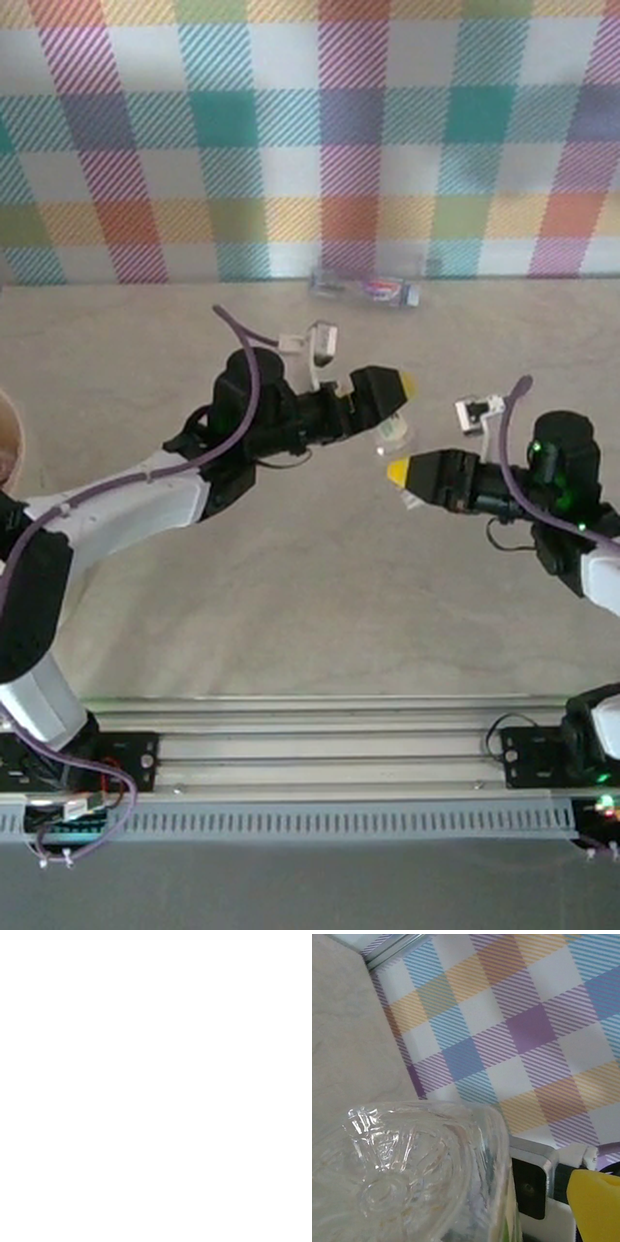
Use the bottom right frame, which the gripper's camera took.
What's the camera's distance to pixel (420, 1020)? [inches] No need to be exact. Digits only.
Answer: 26
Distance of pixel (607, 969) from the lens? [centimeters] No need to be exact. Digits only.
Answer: 54
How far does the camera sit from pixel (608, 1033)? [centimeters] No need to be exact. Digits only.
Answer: 56
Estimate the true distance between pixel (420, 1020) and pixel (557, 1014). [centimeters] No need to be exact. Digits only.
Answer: 33
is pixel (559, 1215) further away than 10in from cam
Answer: No.
